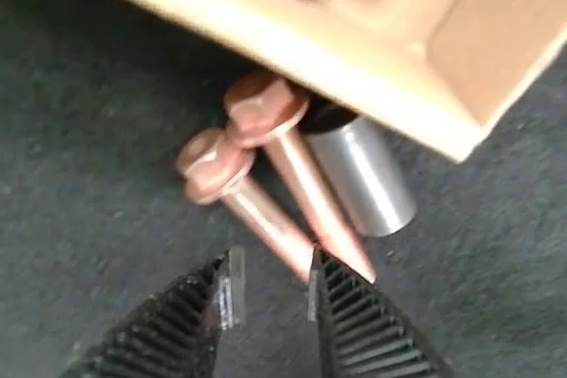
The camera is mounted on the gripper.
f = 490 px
the grey sleeve len ... 36mm
object width the grey sleeve ... 16mm
camera depth of the grey sleeve ... 113mm
